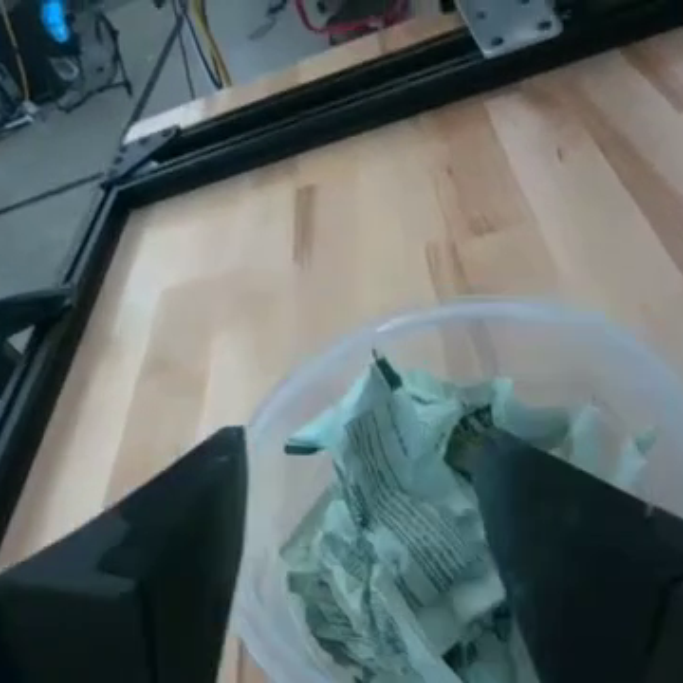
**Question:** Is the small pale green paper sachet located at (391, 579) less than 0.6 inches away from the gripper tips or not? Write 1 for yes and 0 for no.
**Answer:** 0

